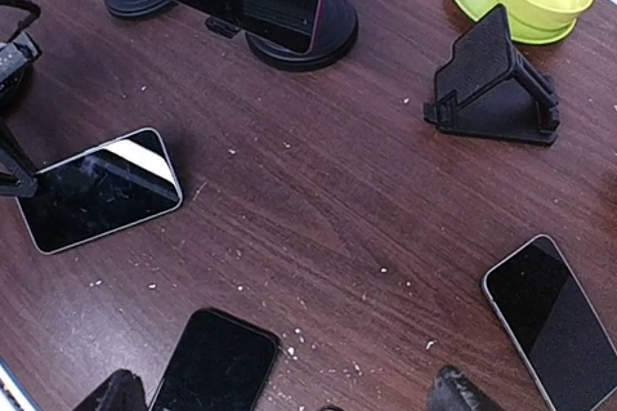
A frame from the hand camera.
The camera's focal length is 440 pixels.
Q: If you pull the black wedge stand seen at column 474, row 80 toward the centre of the photo, on which side of it are you, right or left?
A: left
Q: Would taping a card over the right half of the image leave the black wedge stand seen at column 474, row 80 mostly uncovered?
A: no
